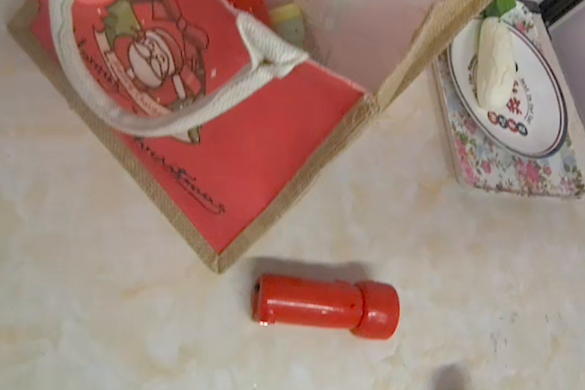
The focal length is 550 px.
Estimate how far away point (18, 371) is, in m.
0.352
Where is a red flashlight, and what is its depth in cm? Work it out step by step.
Location: (358, 308)
Edge pixels: (254, 299), (398, 312)
Apparent span = √((398 − 254)² + (312 − 299)²) = 145 px
True span ≈ 12.3 cm
Distance from the camera = focal length × true span / apparent span = 550 × 12.3 / 145 = 46.7 cm
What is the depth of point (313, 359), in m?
0.456
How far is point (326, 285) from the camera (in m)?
0.453
